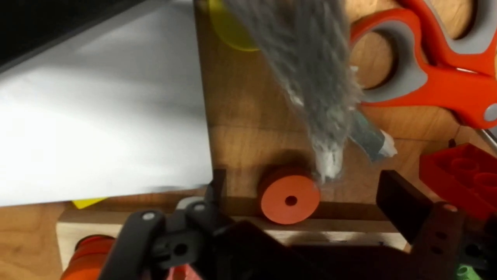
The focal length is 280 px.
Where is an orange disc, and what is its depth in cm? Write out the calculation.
Pixel: (290, 195)
Edge pixels: (263, 213), (312, 180)
Apparent size = √((312 − 263)² + (213 − 180)²) = 59 px
Physical size ≈ 3.4 cm
Depth = focal length × physical size / apparent size = 280 × 3.4 / 59 = 16.1 cm
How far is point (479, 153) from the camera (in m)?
0.165
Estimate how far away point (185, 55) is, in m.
0.113
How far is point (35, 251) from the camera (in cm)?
17.0
